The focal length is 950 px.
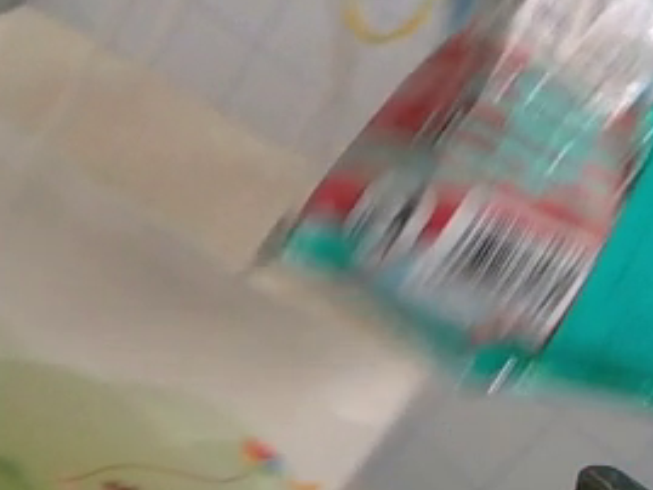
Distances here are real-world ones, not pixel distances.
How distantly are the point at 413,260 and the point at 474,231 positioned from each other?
0.011 m

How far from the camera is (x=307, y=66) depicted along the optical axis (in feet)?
2.438

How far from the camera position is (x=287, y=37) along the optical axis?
2.439 ft

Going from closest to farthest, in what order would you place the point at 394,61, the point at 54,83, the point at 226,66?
the point at 54,83, the point at 394,61, the point at 226,66

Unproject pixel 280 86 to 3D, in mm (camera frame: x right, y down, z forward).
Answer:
(-38, -127, 755)

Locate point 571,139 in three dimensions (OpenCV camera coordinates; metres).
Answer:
(0.041, -0.018, 0.164)

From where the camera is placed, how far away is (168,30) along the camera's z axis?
0.777m

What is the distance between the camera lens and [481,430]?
0.761 meters

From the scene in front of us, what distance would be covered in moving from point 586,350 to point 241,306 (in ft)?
0.436

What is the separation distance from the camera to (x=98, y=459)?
313mm

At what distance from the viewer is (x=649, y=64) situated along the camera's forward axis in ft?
0.553

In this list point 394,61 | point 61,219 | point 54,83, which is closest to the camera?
point 61,219

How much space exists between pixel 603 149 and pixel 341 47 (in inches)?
22.84

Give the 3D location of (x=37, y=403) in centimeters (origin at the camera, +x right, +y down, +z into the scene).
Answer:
(-9.5, 5.2, 30.7)

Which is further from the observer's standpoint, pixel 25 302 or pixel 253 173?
pixel 253 173

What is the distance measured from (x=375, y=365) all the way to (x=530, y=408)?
0.469m

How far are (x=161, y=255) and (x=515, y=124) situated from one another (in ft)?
0.512

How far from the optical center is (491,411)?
75.4 cm

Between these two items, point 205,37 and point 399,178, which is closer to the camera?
point 399,178

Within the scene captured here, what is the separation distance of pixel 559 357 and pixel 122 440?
0.571 ft

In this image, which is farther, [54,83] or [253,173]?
[253,173]

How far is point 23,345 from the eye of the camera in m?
0.301

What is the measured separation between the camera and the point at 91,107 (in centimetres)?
38.0
